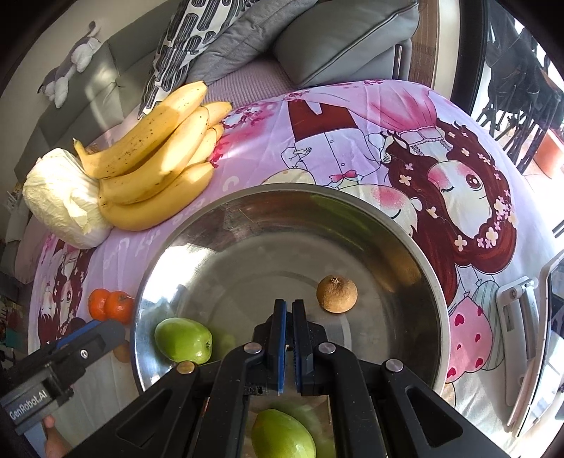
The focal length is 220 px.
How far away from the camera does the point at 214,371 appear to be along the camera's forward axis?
0.07m

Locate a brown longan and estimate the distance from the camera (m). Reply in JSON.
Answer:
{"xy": [337, 293], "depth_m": 0.130}

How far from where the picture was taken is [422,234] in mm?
149

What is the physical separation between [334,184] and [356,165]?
0.04 meters

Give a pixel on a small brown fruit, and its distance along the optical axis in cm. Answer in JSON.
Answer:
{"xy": [123, 352], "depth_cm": 15.1}

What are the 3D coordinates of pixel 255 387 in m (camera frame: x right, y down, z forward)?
(-0.011, 0.050, 0.066)

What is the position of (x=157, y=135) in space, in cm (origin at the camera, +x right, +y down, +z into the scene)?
(-13.6, -12.0, 17.8)

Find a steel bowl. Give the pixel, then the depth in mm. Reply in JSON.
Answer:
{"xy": [197, 226], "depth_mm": 170}

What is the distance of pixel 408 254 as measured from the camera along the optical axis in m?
0.12

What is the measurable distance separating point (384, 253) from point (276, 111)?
260mm

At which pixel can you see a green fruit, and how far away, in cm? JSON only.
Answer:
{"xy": [183, 340], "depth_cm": 13.1}

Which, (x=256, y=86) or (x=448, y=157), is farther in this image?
(x=256, y=86)

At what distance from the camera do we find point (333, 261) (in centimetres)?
16.1

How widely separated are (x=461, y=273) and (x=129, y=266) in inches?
13.20

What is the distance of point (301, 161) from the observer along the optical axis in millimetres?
213

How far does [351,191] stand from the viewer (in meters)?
0.18

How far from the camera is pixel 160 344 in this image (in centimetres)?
13.5

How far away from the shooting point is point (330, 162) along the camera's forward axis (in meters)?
0.20

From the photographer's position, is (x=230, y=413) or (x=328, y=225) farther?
(x=328, y=225)

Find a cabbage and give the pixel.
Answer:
[60,201]

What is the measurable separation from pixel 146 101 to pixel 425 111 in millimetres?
605
